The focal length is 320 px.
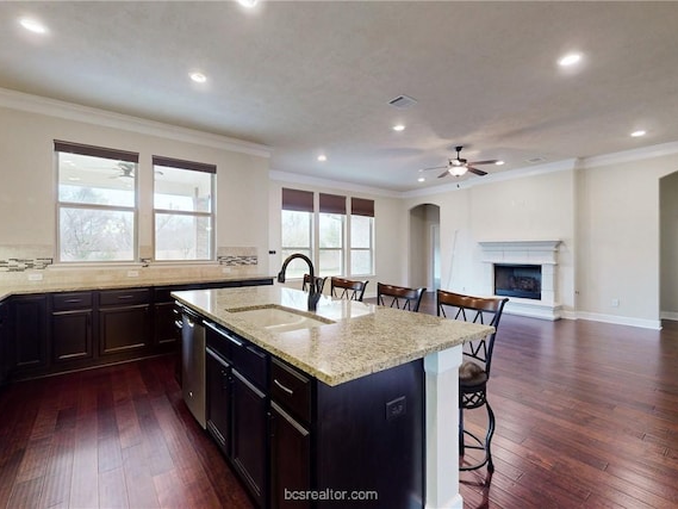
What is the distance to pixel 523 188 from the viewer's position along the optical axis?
6.89 metres

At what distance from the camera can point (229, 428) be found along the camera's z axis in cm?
188

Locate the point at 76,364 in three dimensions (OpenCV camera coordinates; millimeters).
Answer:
(-2821, 1179, 3419)

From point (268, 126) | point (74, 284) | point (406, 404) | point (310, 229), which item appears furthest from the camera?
point (310, 229)

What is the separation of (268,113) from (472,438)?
13.0ft

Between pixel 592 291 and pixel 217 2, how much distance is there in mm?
7251

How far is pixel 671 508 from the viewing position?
1713mm

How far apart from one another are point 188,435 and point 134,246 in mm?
2947

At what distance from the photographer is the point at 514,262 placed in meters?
6.92

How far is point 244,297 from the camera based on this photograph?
2.72m

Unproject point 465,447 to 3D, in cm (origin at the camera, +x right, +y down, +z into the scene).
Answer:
(83, 127, 216)

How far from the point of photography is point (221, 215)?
16.2 ft

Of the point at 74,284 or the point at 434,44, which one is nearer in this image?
the point at 434,44

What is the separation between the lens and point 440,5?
7.35 ft

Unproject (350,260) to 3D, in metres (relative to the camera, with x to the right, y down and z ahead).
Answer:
(0.30, 0.16, 8.50)

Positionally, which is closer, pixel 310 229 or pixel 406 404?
pixel 406 404

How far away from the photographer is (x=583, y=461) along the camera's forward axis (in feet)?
6.79

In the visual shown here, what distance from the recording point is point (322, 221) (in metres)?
7.87

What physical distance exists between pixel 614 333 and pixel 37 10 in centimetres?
770

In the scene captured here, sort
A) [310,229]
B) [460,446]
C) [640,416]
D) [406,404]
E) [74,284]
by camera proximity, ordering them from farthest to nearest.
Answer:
[310,229] > [74,284] > [640,416] > [460,446] > [406,404]

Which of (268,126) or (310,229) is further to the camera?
(310,229)

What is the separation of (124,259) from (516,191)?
729 centimetres

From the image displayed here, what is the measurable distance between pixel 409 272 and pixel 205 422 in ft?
25.9
